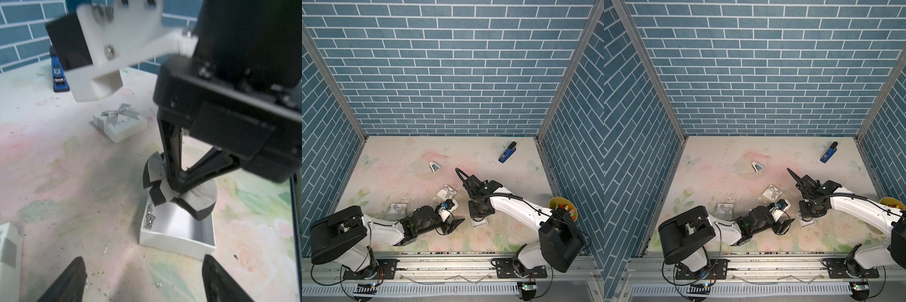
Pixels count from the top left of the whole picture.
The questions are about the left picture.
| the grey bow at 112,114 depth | 29.7 centimeters. |
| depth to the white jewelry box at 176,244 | 16.1 centimeters. |
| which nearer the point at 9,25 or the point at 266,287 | The point at 266,287. |
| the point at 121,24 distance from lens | 10.0 centimeters. |
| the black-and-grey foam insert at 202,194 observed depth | 14.4 centimeters. |
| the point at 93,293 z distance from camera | 13.9 centimeters. |
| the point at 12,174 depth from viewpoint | 21.8 centimeters. |
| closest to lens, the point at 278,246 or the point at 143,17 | The point at 143,17. |
